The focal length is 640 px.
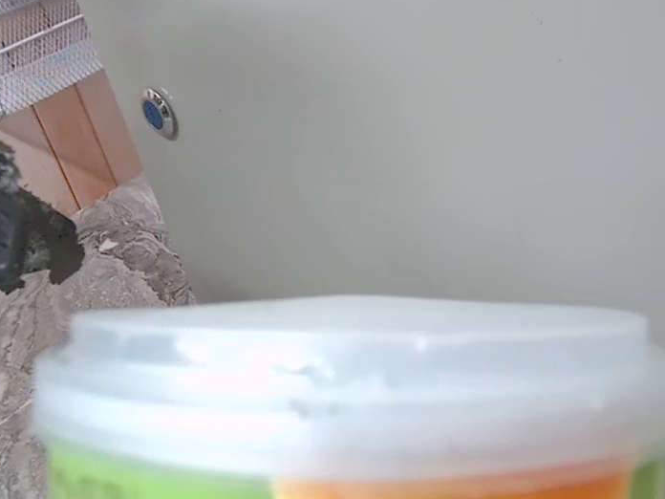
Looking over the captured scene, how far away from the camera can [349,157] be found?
0.893 ft

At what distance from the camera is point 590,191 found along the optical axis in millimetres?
204

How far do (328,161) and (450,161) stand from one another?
0.212ft

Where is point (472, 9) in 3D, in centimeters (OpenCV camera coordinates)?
(4.3, -6.9, 20.1)

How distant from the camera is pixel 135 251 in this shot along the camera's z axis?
0.604 metres

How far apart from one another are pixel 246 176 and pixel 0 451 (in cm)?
25.8

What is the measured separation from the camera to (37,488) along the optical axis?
391 millimetres

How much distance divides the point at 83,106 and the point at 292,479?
755 millimetres

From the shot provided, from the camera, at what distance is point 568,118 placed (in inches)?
7.75

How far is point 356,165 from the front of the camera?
0.891ft

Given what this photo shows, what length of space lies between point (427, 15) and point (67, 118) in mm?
612

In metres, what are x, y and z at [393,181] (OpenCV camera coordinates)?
(0.024, -0.025, 0.262)

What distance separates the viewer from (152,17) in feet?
1.023

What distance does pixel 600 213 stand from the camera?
0.206 metres

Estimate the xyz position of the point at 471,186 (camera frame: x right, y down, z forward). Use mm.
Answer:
(51, -21, 236)

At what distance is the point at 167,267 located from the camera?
56.6 centimetres
